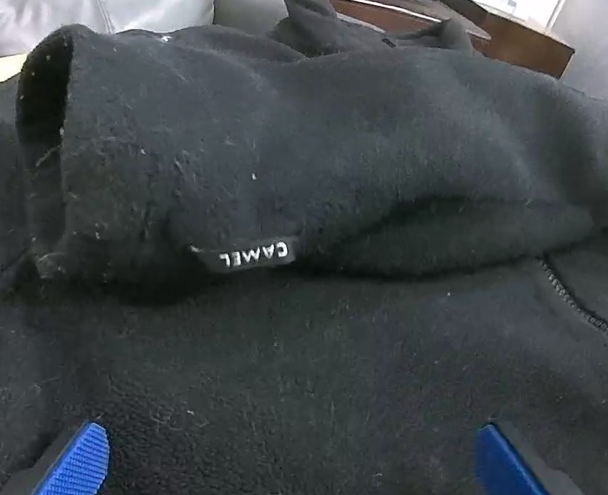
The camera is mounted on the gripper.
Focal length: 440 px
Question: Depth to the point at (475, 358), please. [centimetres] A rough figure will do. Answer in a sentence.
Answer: From the lens, the point at (475, 358) is about 15 centimetres away.

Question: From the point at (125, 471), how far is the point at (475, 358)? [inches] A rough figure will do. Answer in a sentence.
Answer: The distance from the point at (125, 471) to the point at (475, 358) is 5 inches.

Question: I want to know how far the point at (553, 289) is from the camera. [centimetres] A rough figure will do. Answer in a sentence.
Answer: Measured from the camera, the point at (553, 289) is 18 centimetres away.

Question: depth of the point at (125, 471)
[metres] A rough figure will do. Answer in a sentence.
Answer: In camera coordinates, the point at (125, 471) has a depth of 0.10 metres.

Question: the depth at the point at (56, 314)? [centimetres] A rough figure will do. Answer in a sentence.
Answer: Looking through the camera, the point at (56, 314) is about 13 centimetres away.

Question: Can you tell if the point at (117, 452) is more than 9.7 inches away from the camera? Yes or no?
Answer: No.

